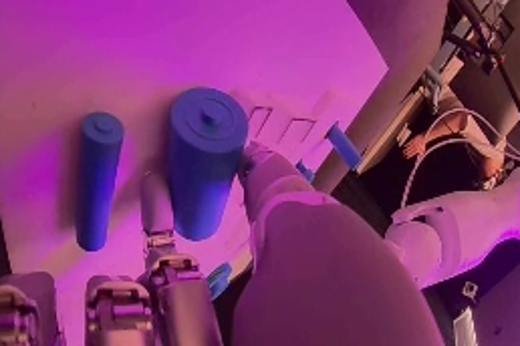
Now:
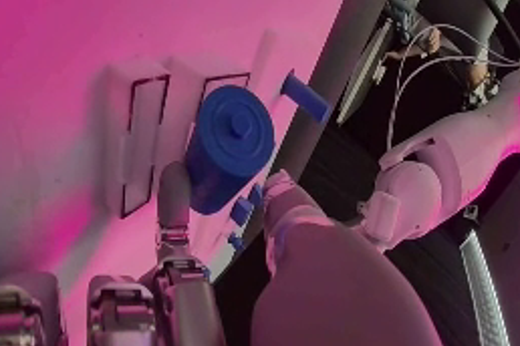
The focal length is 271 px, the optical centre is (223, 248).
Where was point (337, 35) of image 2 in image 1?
[375, 99]
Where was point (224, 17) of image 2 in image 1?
[305, 75]
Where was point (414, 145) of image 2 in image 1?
[424, 209]
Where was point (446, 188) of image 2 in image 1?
[446, 252]
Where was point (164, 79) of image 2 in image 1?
[268, 110]
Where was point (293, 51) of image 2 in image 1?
[340, 107]
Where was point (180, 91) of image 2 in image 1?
[274, 121]
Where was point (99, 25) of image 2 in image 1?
[242, 61]
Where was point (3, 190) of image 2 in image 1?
[152, 144]
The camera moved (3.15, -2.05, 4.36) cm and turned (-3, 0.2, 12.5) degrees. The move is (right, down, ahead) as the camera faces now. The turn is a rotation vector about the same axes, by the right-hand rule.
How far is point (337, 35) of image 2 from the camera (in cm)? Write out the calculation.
Same point in image 1: (375, 99)
Lens distortion: too large to triangulate
Depth by eye: about 28.8 cm
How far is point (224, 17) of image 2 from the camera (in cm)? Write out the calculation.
Same point in image 1: (305, 75)
Lens distortion: too large to triangulate
Depth by eye: about 11.5 cm
